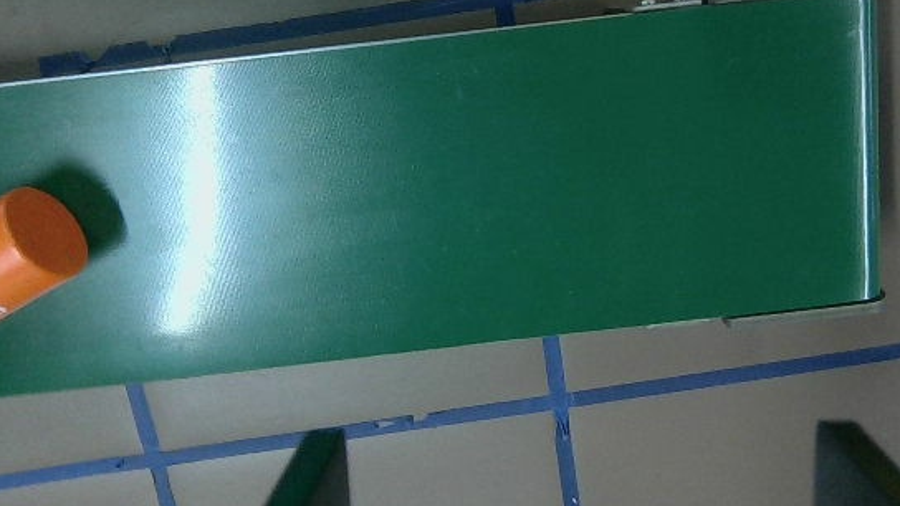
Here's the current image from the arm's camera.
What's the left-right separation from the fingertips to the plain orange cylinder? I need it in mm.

left 226 mm

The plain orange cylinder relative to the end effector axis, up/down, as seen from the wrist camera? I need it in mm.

up 5 mm

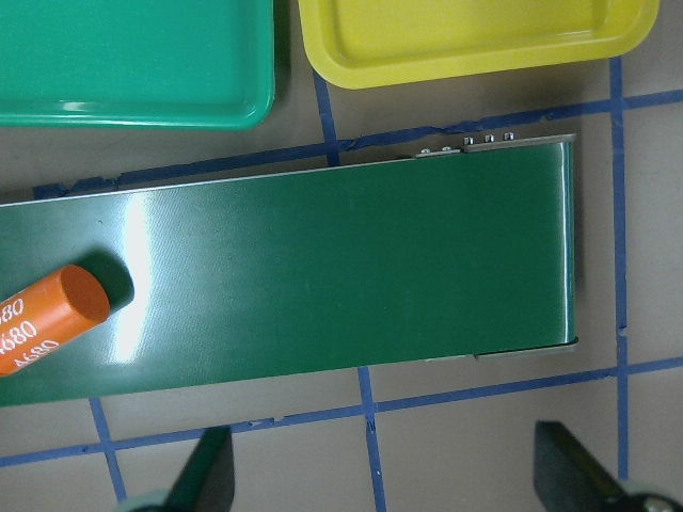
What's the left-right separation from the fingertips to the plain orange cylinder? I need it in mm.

left 199 mm

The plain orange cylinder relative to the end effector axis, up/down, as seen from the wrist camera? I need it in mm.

up 6 mm

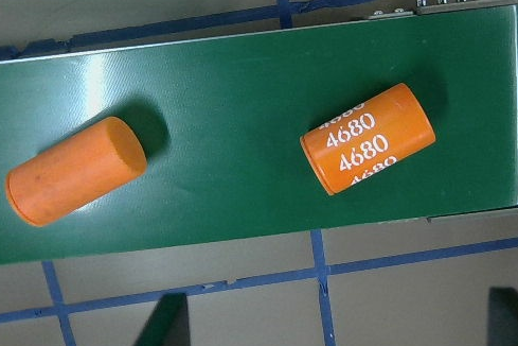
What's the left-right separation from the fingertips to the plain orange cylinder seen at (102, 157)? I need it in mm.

left 144 mm

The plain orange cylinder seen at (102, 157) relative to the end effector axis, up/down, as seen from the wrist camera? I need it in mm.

up 16 mm

